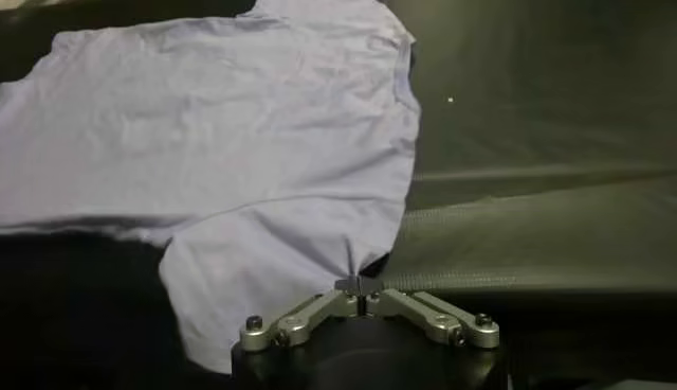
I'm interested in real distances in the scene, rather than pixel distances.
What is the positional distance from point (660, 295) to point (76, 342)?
429 millimetres

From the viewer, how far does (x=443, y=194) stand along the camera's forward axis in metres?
0.30

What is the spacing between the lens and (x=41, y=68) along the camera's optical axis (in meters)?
0.51

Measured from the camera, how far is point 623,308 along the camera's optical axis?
236 mm

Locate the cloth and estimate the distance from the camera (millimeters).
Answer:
[233, 138], 354 millimeters

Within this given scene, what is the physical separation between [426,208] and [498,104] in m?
0.15

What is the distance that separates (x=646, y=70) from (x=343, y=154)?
1.104 ft

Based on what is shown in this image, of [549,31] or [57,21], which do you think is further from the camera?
[57,21]

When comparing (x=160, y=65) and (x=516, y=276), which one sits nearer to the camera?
(x=516, y=276)

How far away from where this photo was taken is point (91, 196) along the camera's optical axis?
0.34 metres

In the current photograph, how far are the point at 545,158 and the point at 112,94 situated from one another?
50.5 cm

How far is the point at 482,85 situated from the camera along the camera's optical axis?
382 mm

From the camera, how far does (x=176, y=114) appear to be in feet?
1.30

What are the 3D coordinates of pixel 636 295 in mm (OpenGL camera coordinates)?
(205, -65, -239)

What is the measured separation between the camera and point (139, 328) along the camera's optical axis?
10.52 inches

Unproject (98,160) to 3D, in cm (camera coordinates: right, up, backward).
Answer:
(-26.1, 4.4, -37.4)

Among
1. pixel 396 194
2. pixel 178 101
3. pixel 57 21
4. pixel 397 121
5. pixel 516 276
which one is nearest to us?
pixel 516 276

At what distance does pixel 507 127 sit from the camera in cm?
34.1
